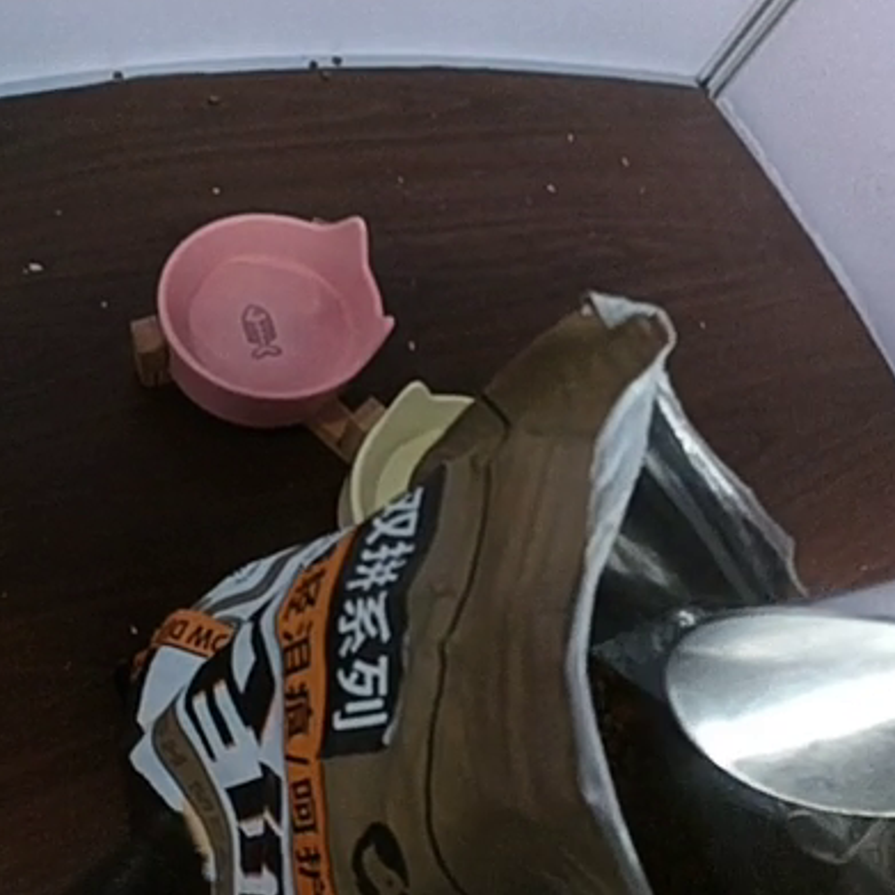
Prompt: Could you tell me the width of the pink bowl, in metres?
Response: I'd say 0.122 meters.

